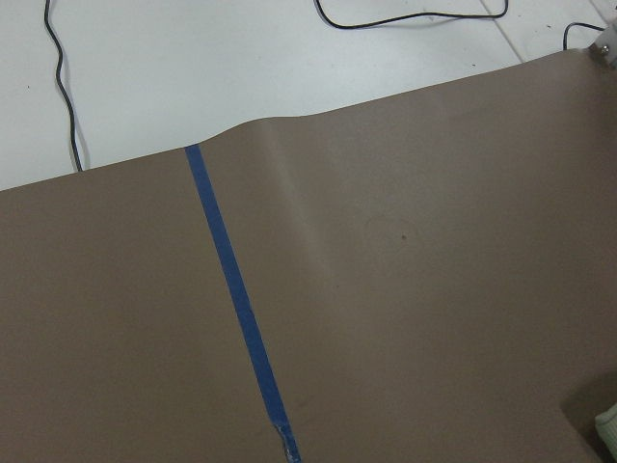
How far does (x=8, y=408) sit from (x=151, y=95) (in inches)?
12.89

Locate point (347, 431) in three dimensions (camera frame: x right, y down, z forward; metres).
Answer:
(0.023, 0.117, 0.265)

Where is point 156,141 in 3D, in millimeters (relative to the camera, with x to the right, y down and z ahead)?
(-153, -93, 451)

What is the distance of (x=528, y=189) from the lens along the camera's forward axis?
34.4cm

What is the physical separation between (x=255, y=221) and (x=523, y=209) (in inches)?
7.87

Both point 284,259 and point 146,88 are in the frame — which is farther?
point 146,88

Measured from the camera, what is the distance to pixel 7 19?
493 millimetres

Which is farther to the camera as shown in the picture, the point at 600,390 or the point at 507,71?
the point at 507,71

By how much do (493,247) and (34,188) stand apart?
12.73 inches

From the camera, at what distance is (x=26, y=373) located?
26.2cm

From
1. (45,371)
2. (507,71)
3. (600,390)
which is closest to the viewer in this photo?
(45,371)

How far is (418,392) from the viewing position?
0.911 feet

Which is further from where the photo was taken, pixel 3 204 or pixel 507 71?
pixel 507 71

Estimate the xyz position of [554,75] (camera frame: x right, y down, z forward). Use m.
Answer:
(0.215, -0.139, 0.392)

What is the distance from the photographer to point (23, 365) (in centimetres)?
26.4

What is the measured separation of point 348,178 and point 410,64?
10.40 inches

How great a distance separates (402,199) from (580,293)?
0.140m

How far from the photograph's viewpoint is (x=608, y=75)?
0.398 metres

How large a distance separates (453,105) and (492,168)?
6.3 centimetres

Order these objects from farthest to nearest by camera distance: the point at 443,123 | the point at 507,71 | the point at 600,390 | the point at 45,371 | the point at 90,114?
the point at 90,114 > the point at 507,71 > the point at 443,123 > the point at 600,390 > the point at 45,371

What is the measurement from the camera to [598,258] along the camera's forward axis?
1.068ft

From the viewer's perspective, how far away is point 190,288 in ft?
0.952

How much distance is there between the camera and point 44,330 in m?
0.273
